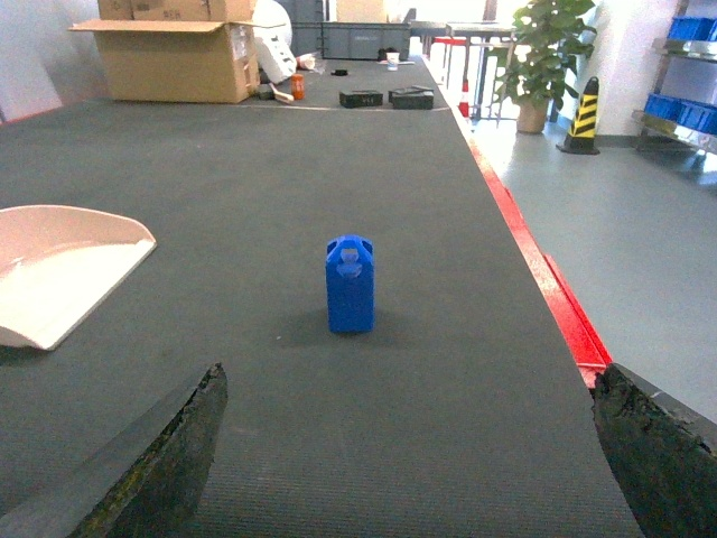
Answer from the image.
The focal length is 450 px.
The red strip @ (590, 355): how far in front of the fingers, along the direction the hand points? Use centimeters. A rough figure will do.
26 cm

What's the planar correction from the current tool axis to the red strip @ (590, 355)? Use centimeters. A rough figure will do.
20 cm right and 21 cm down

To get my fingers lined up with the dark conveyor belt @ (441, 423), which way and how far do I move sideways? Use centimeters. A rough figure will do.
5 cm right

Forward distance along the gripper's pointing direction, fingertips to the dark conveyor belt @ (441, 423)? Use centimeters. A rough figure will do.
17 cm

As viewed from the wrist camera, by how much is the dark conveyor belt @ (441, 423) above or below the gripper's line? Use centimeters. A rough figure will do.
21 cm down

